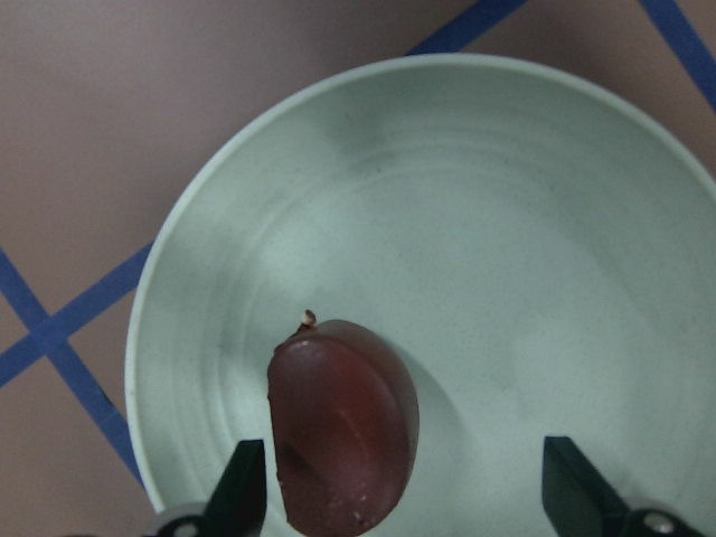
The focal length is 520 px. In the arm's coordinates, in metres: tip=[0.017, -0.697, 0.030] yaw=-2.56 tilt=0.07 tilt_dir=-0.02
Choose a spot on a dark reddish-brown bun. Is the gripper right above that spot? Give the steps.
Dark reddish-brown bun: at (342, 431)
Where the gripper would land: (401, 456)
Gap right in the image ≈ -0.017 m
Gap up in the image ≈ 0.014 m
Image right, in the arm's axes = (cos(yaw), sin(yaw)) = (cos(-2.56), sin(-2.56)) = (-0.836, -0.549)
Image up, in the arm's axes = (-sin(yaw), cos(yaw)) = (0.549, -0.836)
Move = gap right · image right + gap up · image up = -0.017 · (-0.836, -0.549) + 0.014 · (0.549, -0.836) = (0.022, -0.002) m
Target = tip + move = (0.017, -0.697) + (0.022, -0.002) = (0.039, -0.699) m
Distance to move = √(0.022² + (-0.002)²) = 0.022 m
Lined up (within 0.02 m)? 0.022 ≥ 0.02, so no
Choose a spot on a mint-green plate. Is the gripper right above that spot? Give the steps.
Mint-green plate: at (502, 224)
Where the gripper would land: (401, 456)
Gap right in the image ≈ 0.034 m
Gap up in the image ≈ 0.072 m
Image right, in the arm's axes = (cos(yaw), sin(yaw)) = (cos(-2.56), sin(-2.56)) = (-0.836, -0.549)
Image up, in the arm's axes = (-sin(yaw), cos(yaw)) = (0.549, -0.836)
Move = gap right · image right + gap up · image up = 0.034 · (-0.836, -0.549) + 0.072 · (0.549, -0.836) = (0.011, -0.079) m
Target = tip + move = (0.017, -0.697) + (0.011, -0.079) = (0.028, -0.776) m
Distance to move = √(0.011² + (-0.079)²) = 0.080 m
Lined up (within 0.02 m)? 0.080 ≥ 0.02, so no
